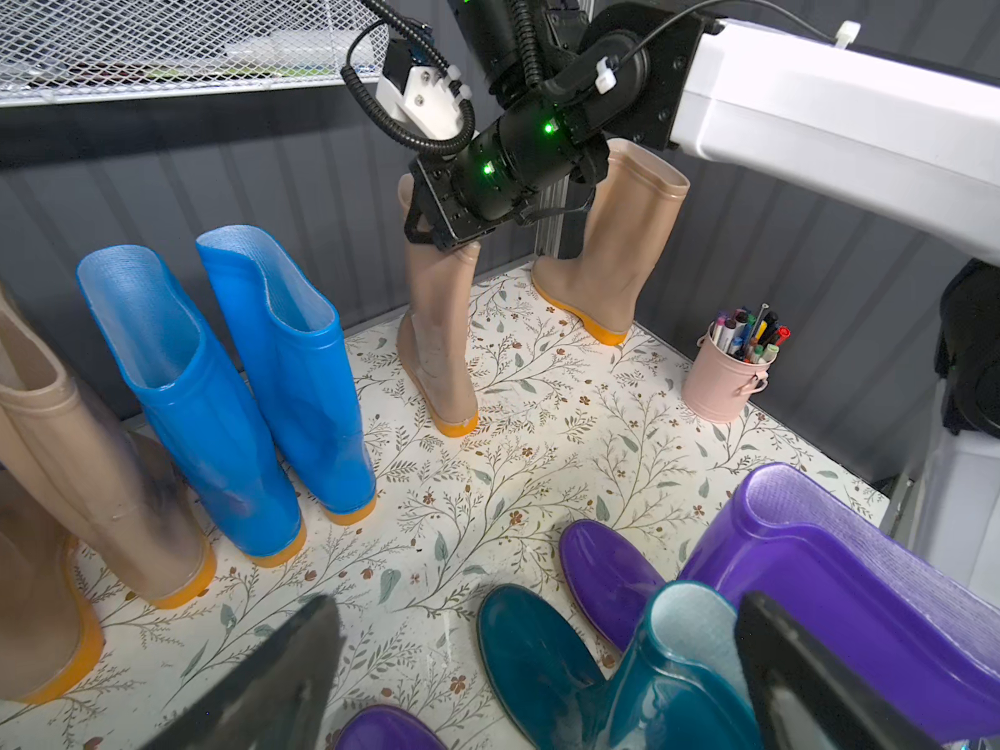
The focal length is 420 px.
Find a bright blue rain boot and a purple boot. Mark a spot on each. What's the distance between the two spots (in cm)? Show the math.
Bright blue rain boot: pixel (282, 321), depth ≈ 30.1 cm
Purple boot: pixel (941, 652), depth ≈ 19.2 cm
Offset across the image ≈ 39.8 cm
Depth offset = 30.1 − 19.2 = 10.9 cm
Total distance = √(offset across the image² + depth offset²) = √(39.8² + 10.9²) = 41.3 cm
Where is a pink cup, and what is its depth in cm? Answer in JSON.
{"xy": [720, 381], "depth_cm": 58.8}
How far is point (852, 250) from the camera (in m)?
0.54
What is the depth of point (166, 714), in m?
0.34
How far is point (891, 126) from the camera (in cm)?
19.7
